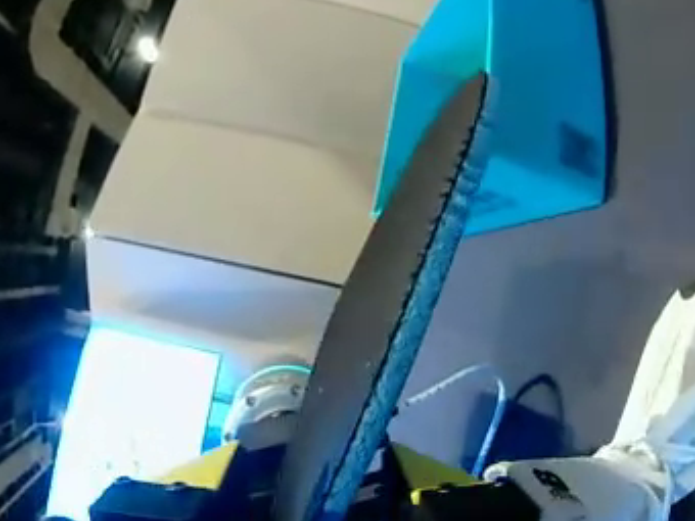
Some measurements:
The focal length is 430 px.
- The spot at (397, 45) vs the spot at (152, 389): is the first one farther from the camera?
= Yep.
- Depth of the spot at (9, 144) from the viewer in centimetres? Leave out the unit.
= 324
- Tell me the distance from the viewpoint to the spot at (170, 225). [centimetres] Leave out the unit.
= 172
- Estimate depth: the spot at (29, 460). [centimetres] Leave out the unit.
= 412
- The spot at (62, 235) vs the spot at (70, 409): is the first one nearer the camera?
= Nope.
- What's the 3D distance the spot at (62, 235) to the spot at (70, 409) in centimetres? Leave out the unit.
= 383
